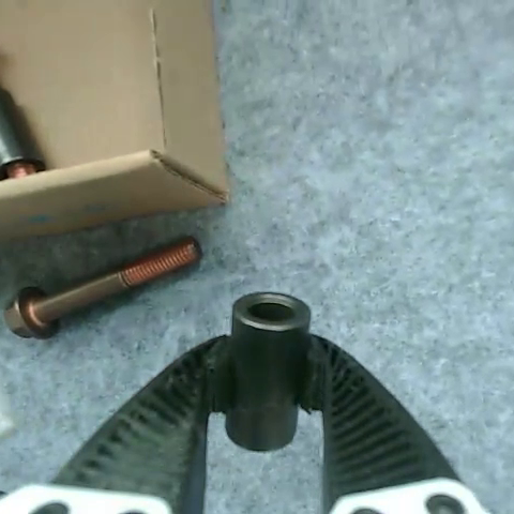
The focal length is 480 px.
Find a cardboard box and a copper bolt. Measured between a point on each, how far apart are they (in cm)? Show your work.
Cardboard box: at (111, 80), depth: about 19.1 cm
Copper bolt: at (31, 316), depth: about 17.7 cm
Difference in the image plane: about 9.4 cm
Depth difference = 19.1 - 17.7 = 1.4 cm
Total distance = sqrt(difference in the image plane^2 + depth difference^2) = sqrt(9.4^2 + 1.4^2) = 9.5 cm
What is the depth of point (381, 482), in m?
0.077
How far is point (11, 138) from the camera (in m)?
0.182
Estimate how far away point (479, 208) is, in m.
0.157
